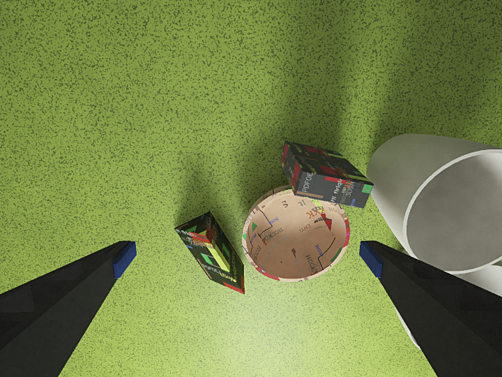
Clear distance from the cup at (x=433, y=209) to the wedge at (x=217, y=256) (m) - 0.138 m
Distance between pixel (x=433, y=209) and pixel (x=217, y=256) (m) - 0.201 m
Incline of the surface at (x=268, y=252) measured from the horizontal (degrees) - 50°
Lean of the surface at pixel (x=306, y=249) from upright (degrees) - 46°
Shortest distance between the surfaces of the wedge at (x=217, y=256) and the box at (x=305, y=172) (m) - 0.083 m
